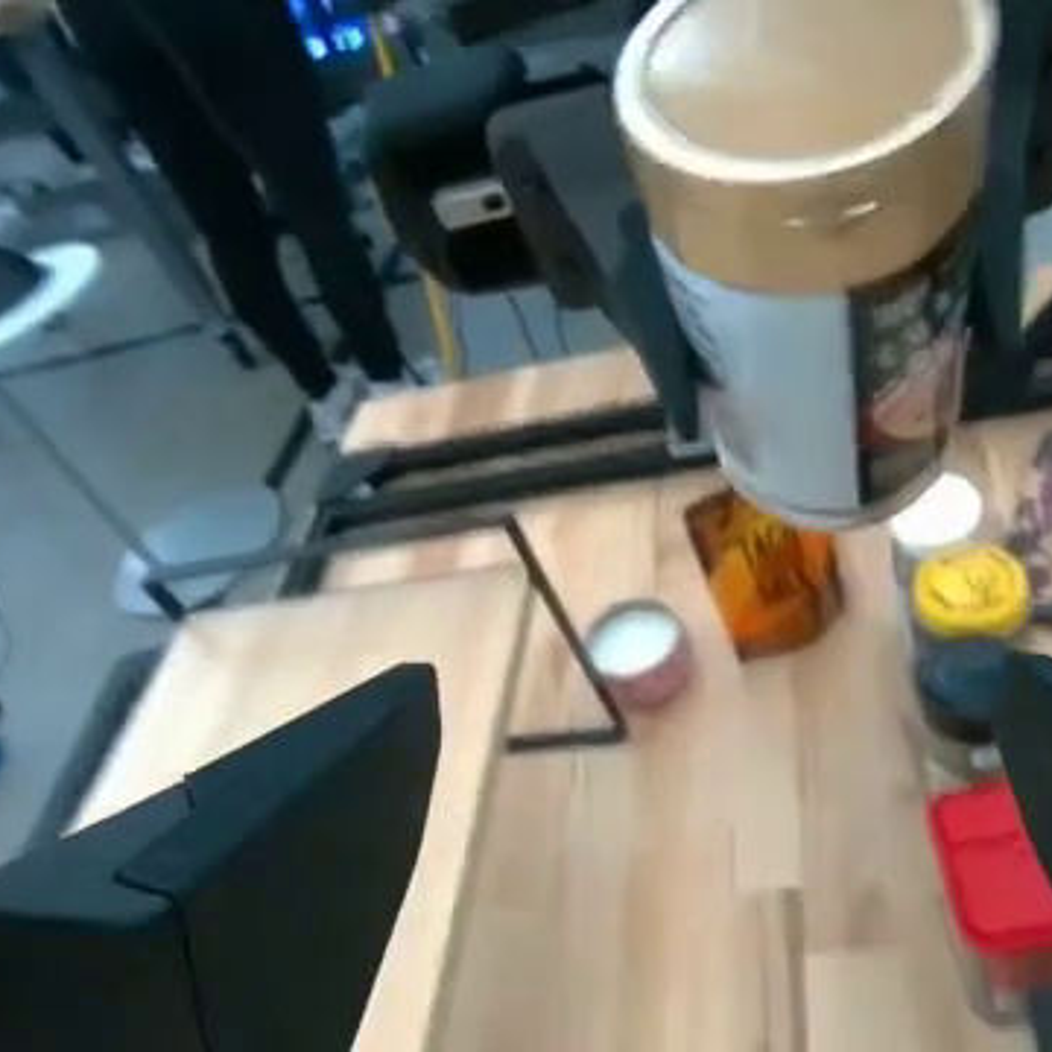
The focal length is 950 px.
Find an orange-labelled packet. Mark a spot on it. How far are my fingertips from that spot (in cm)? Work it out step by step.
Where the fingertips would meet: pixel (735, 701), depth ≈ 11.0 cm
Orange-labelled packet: pixel (772, 580), depth ≈ 52.4 cm
Forward = object depth − fingertip depth = 52.4 − 11.0 = 41.4 cm
Right of the fingertips ≈ 5.9 cm
Down from the fingertips ≈ 0.6 cm
Total distance = √(forward² + right² + down²) = √(41.4² + 5.9² + 0.6²) = 41.8 cm
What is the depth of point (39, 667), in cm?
199.0
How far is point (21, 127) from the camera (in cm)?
314.8
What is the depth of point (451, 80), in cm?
20.9
